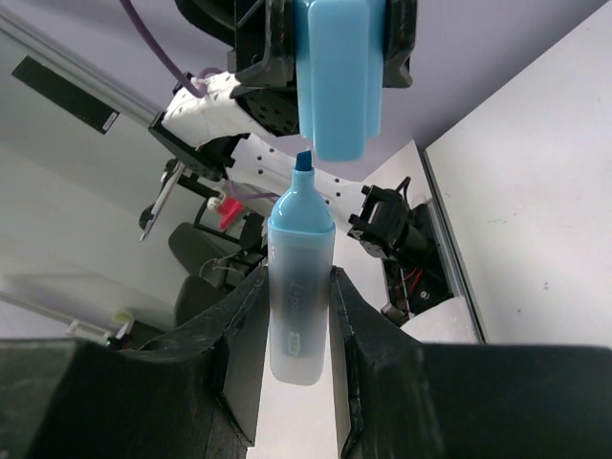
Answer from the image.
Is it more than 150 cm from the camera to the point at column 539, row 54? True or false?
False
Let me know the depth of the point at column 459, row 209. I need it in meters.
0.593 m
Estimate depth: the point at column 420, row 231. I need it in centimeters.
58.1 cm
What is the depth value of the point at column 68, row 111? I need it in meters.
0.847 m
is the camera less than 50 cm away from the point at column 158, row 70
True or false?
False
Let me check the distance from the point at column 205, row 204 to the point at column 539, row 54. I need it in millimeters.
1691 mm
